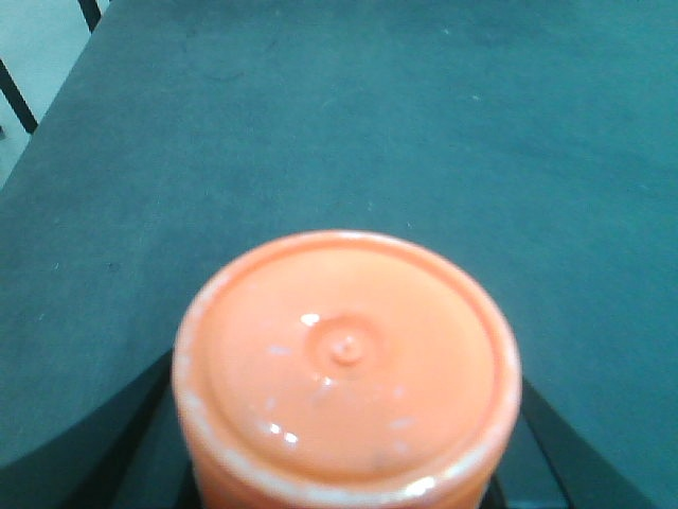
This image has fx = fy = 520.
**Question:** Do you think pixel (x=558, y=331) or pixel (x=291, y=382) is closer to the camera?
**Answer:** pixel (x=291, y=382)

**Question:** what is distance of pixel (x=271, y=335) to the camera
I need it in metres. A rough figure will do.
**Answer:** 0.08

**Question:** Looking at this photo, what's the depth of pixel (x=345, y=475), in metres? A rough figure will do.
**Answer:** 0.07

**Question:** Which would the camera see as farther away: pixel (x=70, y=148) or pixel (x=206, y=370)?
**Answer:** pixel (x=70, y=148)

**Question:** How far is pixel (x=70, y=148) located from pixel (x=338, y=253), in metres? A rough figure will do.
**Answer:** 0.49

